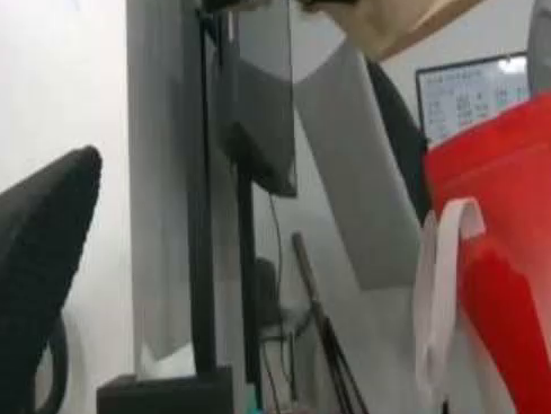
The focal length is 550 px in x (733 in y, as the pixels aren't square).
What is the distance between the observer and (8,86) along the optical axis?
1.078 m

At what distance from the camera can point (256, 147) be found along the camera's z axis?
112.2 centimetres

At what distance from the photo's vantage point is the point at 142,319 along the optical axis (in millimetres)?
1044

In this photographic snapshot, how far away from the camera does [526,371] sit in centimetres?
35.4

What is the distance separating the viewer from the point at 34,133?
3.476 ft

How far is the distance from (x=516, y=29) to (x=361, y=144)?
72.51 inches

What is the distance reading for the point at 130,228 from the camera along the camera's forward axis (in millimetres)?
1019

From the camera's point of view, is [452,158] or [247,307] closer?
[452,158]

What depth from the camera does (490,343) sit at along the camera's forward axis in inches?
14.86

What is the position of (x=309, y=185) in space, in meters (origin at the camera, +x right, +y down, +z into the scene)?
(0.227, -0.109, 3.493)

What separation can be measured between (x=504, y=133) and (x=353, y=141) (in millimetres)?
1626

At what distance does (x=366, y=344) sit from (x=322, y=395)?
0.369 metres

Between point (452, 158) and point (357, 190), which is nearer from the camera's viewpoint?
point (452, 158)

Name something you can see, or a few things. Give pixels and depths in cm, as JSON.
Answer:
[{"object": "bag", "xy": [530, 300], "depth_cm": 35.0}]

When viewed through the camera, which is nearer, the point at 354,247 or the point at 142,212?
the point at 142,212

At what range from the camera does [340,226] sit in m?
2.266

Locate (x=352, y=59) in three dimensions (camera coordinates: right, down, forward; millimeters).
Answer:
(260, -371, 1793)

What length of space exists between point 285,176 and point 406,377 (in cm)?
211.7
